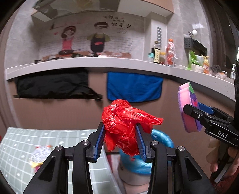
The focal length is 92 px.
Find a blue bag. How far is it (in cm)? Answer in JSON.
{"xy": [162, 139], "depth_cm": 39.3}
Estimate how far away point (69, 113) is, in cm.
53.3
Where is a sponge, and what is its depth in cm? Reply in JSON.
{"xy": [185, 97], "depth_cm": 14.3}
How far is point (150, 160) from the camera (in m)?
0.06
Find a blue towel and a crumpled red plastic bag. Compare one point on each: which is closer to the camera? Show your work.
Blue towel: at (134, 89), depth ≈ 52.6 cm
Crumpled red plastic bag: at (127, 119), depth ≈ 11.1 cm
Depths: 11.1 < 52.6
Closer: crumpled red plastic bag
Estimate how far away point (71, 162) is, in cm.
22.9
